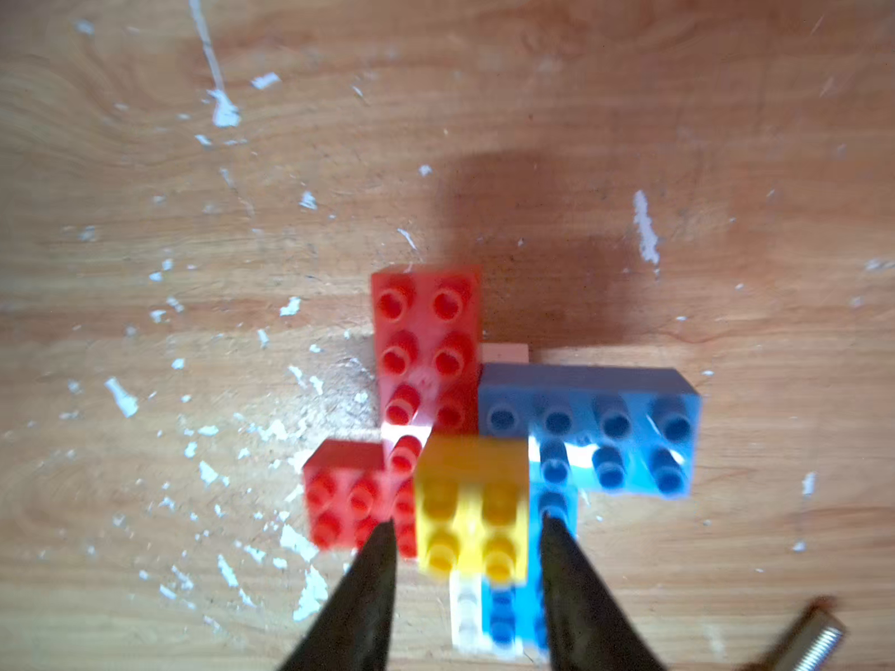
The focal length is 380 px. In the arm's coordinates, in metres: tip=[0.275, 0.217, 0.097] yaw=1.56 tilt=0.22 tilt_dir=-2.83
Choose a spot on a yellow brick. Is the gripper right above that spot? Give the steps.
Yellow brick: pixel (470, 478)
Spot straight below the gripper: (472, 540)
Gap right in the picture ≈ -0.001 m
Gap up in the picture ≈ 0.014 m
Picture right, in the arm's axes = (cos(yaw), sin(yaw)) = (cos(1.56), sin(1.56)) = (0.011, 1.000)
Picture up, in the arm's axes = (-sin(yaw), cos(yaw)) = (-1.000, 0.011)
Move = gap right × picture right + gap up × picture up = -0.001 × (0.011, 1.000) + 0.014 × (-1.000, 0.011) = (-0.014, -0.001) m
New position = tip + move = (0.275, 0.217) + (-0.014, -0.001) = (0.261, 0.216) m
Length of the move = √((-0.014)² + (-0.001)²) = 0.014 m
Lined up (within 0.02 m)? 0.014 < 0.02, so yes
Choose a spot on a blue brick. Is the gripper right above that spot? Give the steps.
Blue brick: pixel (608, 425)
Spot straight below the gripper: (472, 540)
Gap right in the picture ≈ 0.038 m
Gap up in the picture ≈ 0.020 m
Picture right, in the arm's axes = (cos(yaw), sin(yaw)) = (cos(1.56), sin(1.56)) = (0.011, 1.000)
Picture up, in the arm's axes = (-sin(yaw), cos(yaw)) = (-1.000, 0.011)
Move = gap right × picture right + gap up × picture up = 0.038 × (0.011, 1.000) + 0.020 × (-1.000, 0.011) = (-0.020, 0.038) m
New position = tip + move = (0.275, 0.217) + (-0.020, 0.038) = (0.255, 0.255) m
Length of the move = √((-0.020)² + 0.038²) = 0.043 m
Lined up (within 0.02 m)? 0.043 ≥ 0.02, so no
